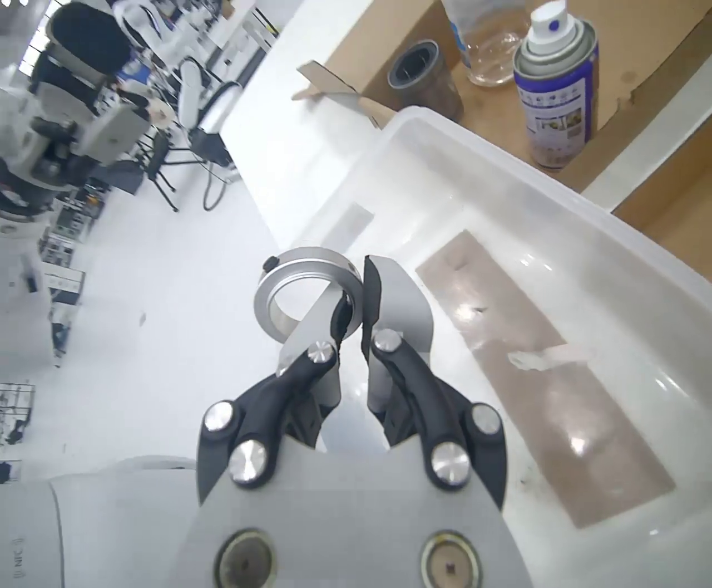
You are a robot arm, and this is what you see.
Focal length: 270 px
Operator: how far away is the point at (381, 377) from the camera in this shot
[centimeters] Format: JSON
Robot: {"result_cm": 8.6}
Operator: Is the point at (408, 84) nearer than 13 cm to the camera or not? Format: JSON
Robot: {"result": false}
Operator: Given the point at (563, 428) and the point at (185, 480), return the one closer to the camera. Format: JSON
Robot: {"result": "point at (563, 428)"}
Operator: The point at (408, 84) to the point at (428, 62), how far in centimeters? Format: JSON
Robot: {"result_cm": 2.3}
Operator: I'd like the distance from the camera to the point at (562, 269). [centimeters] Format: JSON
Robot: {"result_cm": 18.5}
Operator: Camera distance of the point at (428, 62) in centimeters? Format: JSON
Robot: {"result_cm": 21.8}
